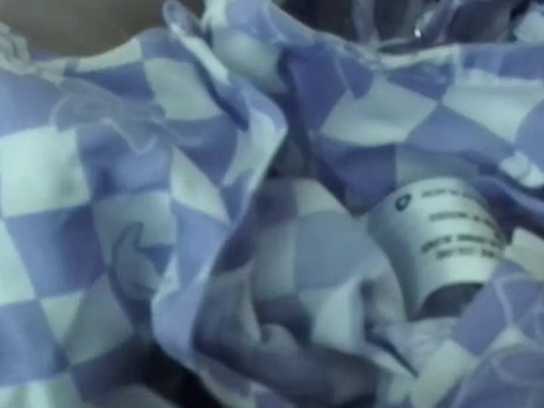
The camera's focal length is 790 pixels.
does the point at (x=161, y=368) sit further than 6 cm away from the lens

Yes

what is distance of the point at (x=18, y=171) to the camera
In cm, please. Use a full sentence.

Relative to the camera, the point at (x=18, y=171) sits at a depth of 12.0 cm.

Using depth, how far is the point at (x=33, y=308) from the point at (x=325, y=6) (cm)? Use a full sentence.

In the real scene, the point at (x=33, y=308) and the point at (x=325, y=6) are separated by 7.8 cm, point to point.

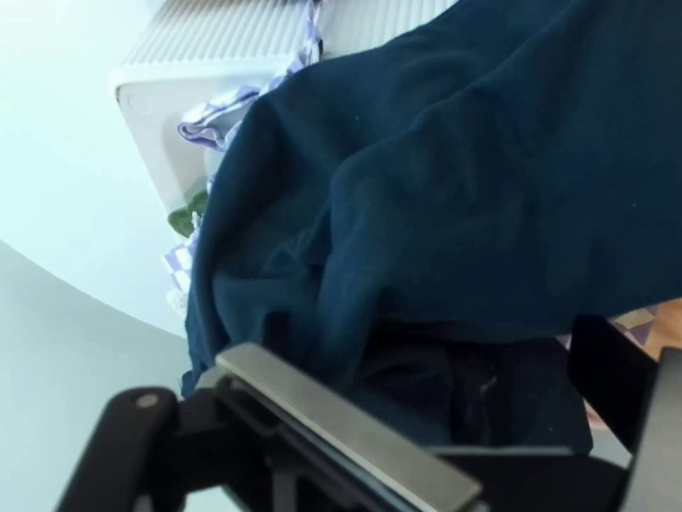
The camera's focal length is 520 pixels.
does the point at (x=270, y=46) sit further than 20 cm away from the lens

Yes

what is distance of the point at (x=647, y=493) to the camera
In cm, please. Use a full sentence.

Relative to the camera, the point at (x=647, y=493) sits at a depth of 7.6 cm.

Using depth, how far is the point at (x=505, y=457) from the point at (x=270, y=46) (cm)? Use a full sentence.

In the real scene, the point at (x=505, y=457) and the point at (x=270, y=46) are separated by 24.0 cm, point to point.

